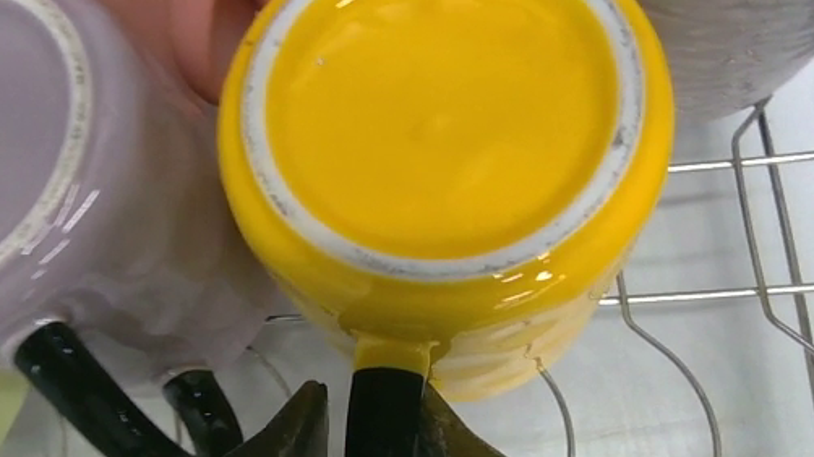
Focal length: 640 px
Splitting the image down the middle and listing items per half, on which half's list, left or right, does the lilac mug near [42, 229] appear?
Answer:
left
From the camera's view, which side of the lilac mug near [42, 229] should I push, right or left, to slide it away from the yellow mug near [446, 112]?
Answer:
right
